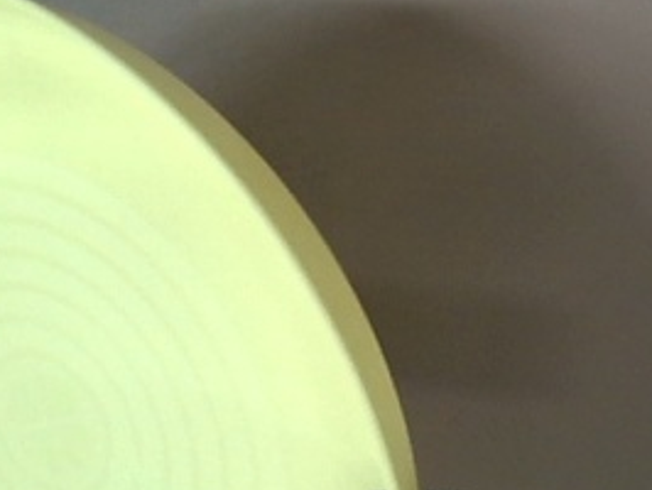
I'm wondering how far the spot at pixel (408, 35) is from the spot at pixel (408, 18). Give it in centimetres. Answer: ~0.4cm
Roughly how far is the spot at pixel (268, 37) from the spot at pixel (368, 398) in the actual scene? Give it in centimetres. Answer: ~13.3cm
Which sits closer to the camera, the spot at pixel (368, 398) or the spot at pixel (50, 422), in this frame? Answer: The spot at pixel (368, 398)
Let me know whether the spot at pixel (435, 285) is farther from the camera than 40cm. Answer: Nope
